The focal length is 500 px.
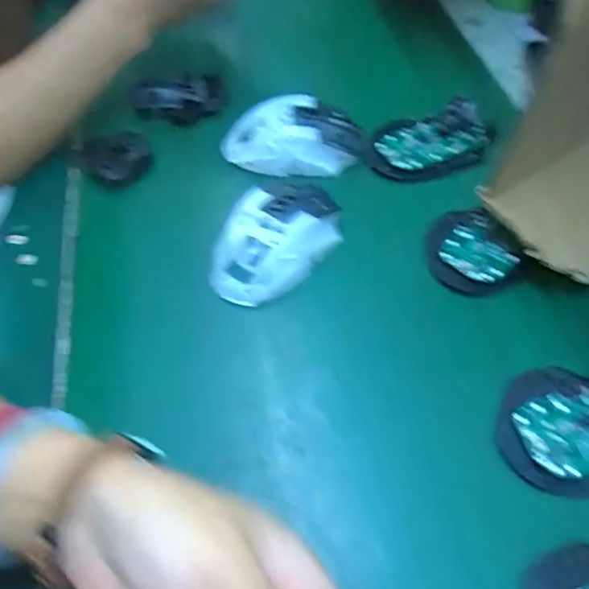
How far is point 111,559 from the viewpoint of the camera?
0.185m

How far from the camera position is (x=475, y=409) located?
1.026 feet

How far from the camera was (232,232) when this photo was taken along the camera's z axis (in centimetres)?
35.4

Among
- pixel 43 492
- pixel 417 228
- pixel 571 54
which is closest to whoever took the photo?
pixel 43 492

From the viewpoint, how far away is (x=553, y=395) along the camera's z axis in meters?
0.304

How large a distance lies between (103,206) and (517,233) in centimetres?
32.6

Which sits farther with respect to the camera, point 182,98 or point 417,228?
point 182,98

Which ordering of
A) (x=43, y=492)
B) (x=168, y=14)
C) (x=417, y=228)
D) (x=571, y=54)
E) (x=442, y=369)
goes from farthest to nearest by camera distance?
(x=168, y=14)
(x=417, y=228)
(x=442, y=369)
(x=571, y=54)
(x=43, y=492)

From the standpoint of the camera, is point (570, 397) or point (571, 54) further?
point (570, 397)

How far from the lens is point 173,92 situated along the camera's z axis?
0.470 m

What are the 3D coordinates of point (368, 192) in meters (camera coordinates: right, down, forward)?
(0.059, -0.082, 0.406)

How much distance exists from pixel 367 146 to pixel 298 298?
6.28 inches

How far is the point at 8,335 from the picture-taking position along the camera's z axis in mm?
725

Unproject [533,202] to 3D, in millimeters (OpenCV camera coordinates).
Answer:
(170, -65, 358)

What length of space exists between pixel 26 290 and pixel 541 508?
634 mm

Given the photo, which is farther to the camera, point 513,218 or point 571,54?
point 513,218

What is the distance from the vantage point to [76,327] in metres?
0.496

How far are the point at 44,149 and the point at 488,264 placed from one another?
37.7 cm

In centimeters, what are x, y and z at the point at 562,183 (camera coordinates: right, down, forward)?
(19.5, -8.1, 36.8)

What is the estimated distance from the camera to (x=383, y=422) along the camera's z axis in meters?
0.310

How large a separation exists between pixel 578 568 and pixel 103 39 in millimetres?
500

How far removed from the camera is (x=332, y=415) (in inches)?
12.26

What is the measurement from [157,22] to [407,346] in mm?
347
